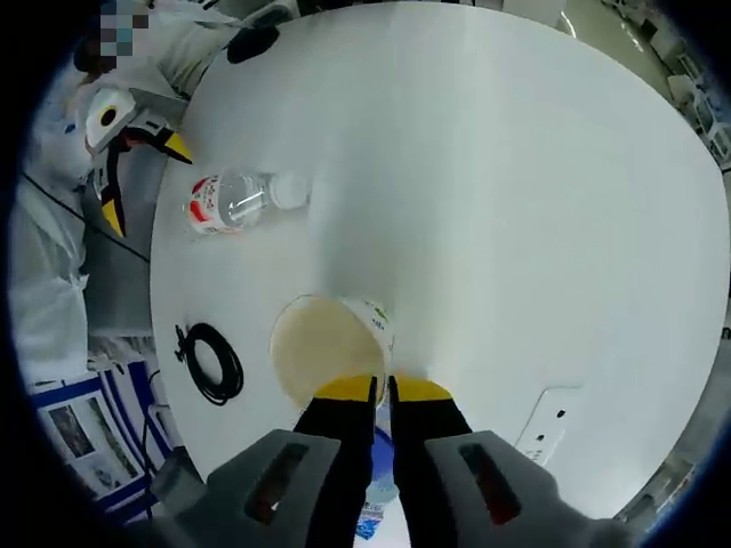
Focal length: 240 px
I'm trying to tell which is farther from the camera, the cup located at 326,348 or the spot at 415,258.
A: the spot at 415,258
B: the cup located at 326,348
A
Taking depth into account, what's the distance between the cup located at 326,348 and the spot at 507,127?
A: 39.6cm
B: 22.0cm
B
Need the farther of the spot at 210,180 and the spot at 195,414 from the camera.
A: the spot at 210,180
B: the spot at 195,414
B
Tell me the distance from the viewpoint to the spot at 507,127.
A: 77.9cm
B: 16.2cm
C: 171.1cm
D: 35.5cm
B
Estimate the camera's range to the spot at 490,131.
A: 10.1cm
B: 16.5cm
B
